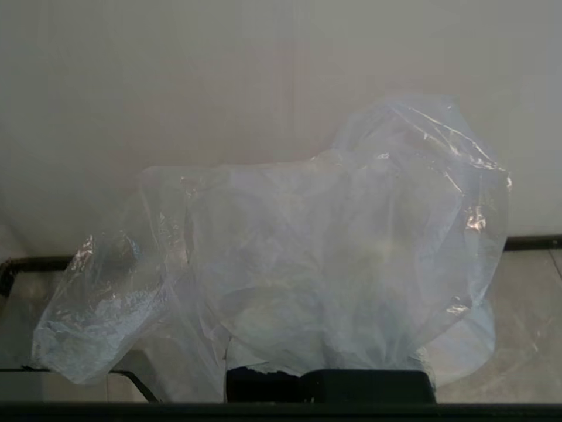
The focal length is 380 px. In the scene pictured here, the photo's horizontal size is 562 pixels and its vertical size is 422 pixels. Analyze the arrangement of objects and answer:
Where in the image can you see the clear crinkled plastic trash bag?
(320, 264)

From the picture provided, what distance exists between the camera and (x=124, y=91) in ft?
1.615

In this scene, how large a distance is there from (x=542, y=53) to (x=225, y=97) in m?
0.406

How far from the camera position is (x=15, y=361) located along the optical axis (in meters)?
0.740

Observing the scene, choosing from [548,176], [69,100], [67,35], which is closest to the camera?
[67,35]

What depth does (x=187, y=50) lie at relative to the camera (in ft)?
1.481

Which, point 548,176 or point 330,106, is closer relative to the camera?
point 330,106

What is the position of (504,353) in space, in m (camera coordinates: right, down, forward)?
(0.417, 0.266, 0.710)

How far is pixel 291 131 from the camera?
0.562 metres

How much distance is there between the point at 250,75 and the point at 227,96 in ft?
0.146

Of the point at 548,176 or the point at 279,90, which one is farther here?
the point at 548,176

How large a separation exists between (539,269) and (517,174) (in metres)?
0.271

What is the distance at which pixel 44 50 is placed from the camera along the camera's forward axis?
443mm

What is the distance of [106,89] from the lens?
0.489 meters

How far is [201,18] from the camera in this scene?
1.386ft

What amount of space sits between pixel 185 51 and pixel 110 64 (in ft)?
0.316

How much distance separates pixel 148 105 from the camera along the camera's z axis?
1.683ft

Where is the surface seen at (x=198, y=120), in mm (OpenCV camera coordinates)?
(-117, -128, 538)
